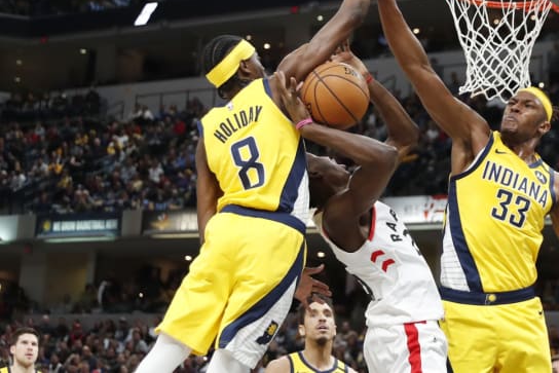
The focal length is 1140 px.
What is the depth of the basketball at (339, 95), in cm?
490.6
